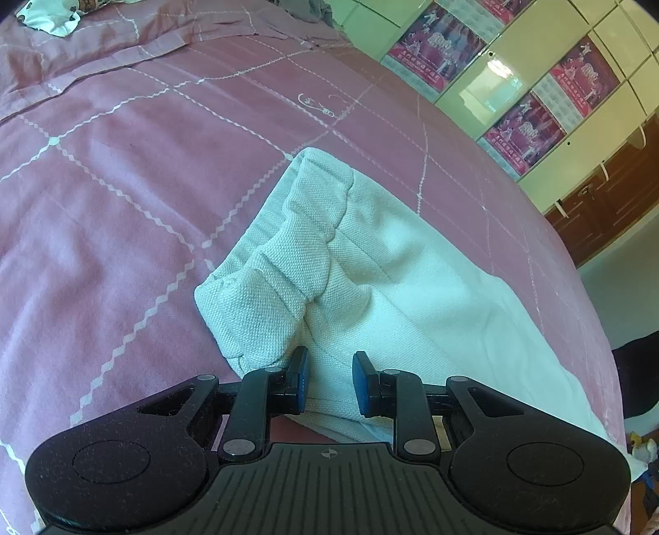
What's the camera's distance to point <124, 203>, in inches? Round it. Close to 6 in.
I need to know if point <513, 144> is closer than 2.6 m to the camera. yes
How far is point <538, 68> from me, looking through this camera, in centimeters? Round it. Its depth is about 114 cm.
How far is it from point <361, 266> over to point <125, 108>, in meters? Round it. About 0.24 m.
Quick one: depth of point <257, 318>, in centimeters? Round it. Maybe 14 cm.
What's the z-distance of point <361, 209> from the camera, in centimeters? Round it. Roughly 22 cm from the viewpoint.
